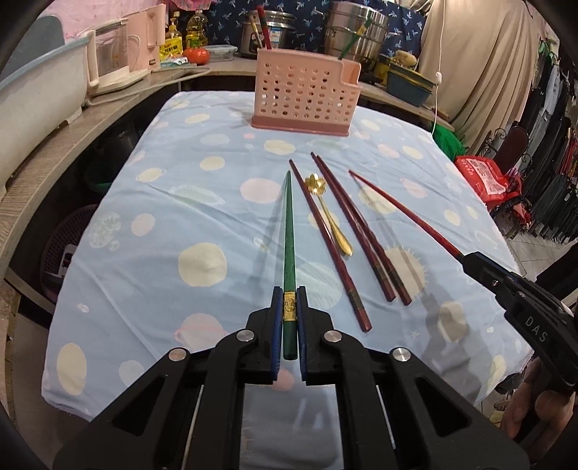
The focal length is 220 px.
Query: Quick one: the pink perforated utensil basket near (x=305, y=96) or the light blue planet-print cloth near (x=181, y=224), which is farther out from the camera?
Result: That's the pink perforated utensil basket.
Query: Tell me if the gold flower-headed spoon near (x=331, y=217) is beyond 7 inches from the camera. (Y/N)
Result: Y
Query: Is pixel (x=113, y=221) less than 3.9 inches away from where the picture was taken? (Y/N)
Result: N
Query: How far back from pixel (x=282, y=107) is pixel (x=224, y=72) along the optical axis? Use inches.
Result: Depth difference is 9.2 inches.
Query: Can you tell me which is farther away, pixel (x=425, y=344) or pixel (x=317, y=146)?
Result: Pixel (x=317, y=146) is further away.
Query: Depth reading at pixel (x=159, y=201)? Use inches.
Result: Pixel (x=159, y=201) sits about 8.8 inches away.
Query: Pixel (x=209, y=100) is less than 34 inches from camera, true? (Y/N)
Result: Y
